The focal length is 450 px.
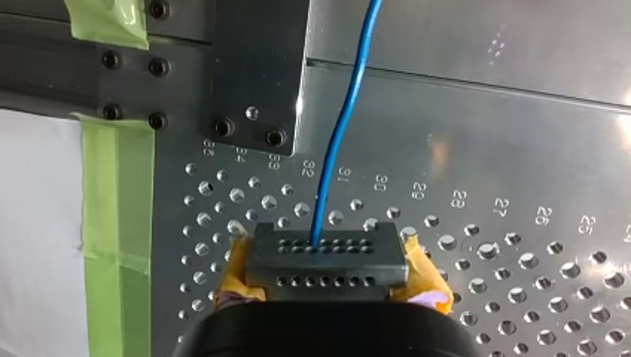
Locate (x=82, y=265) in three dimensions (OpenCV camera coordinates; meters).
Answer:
(-0.160, 0.051, 0.306)

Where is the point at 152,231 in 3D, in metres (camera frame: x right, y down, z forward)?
(-0.104, 0.025, 0.283)

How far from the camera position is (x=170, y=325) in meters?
0.301

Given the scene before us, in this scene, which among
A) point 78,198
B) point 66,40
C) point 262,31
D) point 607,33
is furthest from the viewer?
point 78,198

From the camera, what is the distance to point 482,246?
23.1 cm

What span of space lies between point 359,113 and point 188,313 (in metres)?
0.173

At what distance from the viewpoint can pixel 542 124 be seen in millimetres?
208

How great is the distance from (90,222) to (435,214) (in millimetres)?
218

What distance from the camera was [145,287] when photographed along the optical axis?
0.976 feet

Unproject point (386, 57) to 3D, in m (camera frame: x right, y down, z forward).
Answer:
(0.033, -0.065, 0.217)

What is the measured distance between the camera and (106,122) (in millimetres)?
267

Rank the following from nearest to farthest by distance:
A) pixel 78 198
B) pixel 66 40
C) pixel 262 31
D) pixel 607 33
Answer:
pixel 607 33, pixel 262 31, pixel 66 40, pixel 78 198

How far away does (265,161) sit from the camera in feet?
0.817

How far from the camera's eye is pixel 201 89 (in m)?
0.247

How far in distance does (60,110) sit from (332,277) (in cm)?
24.4

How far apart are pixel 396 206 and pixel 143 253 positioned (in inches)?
6.53

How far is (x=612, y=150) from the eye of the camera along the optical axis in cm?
20.4

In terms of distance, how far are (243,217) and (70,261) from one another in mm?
137

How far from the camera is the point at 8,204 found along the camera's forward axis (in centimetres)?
30.8

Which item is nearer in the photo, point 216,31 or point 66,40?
point 216,31

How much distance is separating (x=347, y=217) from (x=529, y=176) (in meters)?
0.093

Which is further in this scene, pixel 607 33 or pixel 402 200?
pixel 402 200

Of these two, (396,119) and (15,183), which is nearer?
(396,119)
